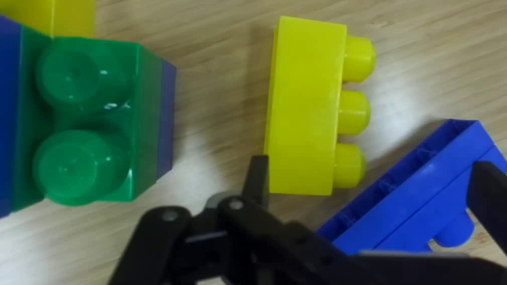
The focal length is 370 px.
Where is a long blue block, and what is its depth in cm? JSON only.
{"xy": [411, 190], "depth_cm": 19.8}
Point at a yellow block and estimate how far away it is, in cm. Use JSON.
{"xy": [306, 109], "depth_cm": 19.0}
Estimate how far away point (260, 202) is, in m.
0.124
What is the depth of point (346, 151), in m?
0.201
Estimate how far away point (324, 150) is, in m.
0.192
